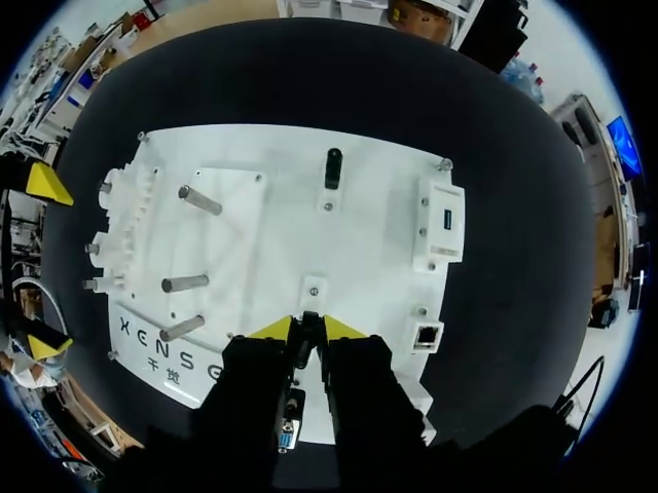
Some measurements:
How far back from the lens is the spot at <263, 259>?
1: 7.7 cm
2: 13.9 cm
2
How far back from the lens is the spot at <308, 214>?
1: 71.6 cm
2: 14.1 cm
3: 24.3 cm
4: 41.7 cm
2
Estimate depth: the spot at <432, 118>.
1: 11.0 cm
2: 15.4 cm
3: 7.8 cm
2
